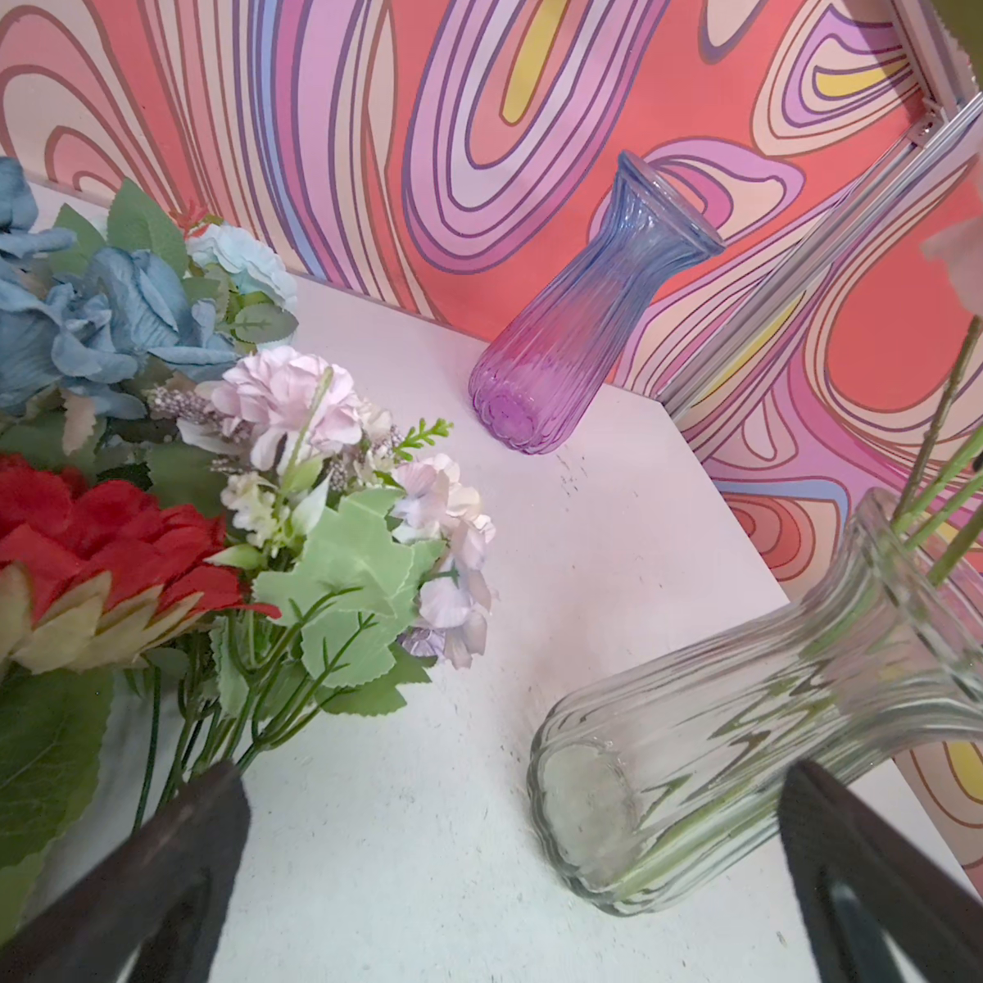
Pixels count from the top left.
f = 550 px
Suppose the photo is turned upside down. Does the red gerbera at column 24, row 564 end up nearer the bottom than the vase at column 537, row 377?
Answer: No.
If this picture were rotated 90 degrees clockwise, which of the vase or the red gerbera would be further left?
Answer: The red gerbera.
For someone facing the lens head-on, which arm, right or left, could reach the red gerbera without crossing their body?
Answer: Right.
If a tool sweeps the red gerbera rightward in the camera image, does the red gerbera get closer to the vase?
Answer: Yes.
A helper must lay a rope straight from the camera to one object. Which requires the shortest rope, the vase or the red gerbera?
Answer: The red gerbera.
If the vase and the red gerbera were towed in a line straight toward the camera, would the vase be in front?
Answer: No.
